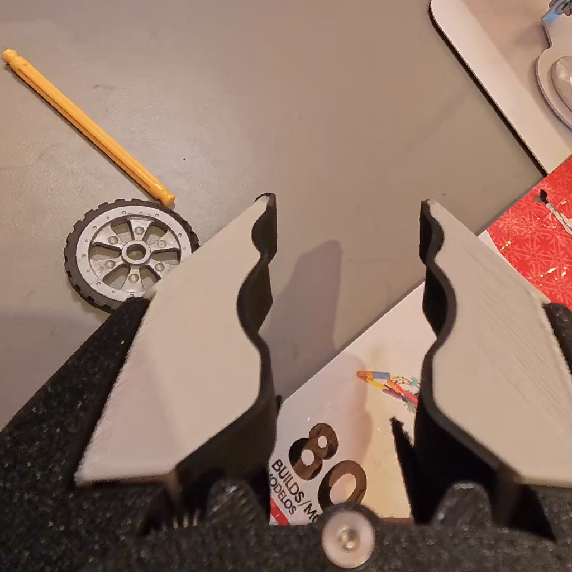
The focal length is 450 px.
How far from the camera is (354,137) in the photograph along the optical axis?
22.9 centimetres

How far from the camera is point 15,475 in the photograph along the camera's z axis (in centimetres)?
7.0

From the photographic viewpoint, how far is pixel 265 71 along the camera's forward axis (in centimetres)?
22.8

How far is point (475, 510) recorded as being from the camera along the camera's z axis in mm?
57

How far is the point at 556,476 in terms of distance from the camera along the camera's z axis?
0.059m

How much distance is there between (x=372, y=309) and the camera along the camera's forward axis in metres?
0.200

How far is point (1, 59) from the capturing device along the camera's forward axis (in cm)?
19.5

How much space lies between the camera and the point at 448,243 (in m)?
0.106
